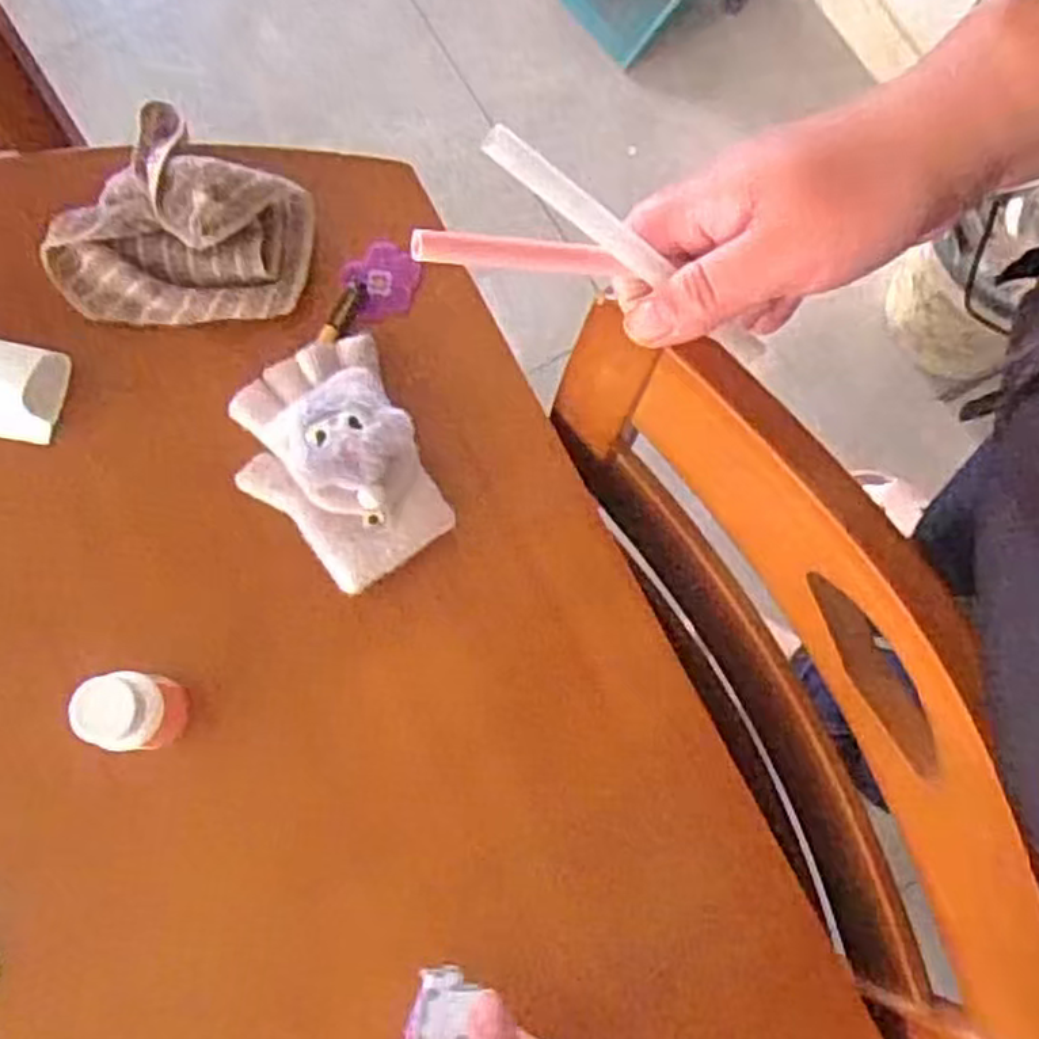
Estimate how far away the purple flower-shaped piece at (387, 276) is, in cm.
54.0
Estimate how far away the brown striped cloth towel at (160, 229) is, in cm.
52.4
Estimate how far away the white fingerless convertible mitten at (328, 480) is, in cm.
49.9
